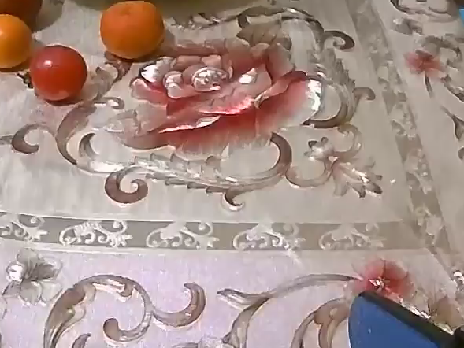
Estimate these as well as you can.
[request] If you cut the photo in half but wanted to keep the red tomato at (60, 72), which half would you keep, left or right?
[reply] left
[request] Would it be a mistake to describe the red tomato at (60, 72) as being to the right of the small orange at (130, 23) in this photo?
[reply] yes
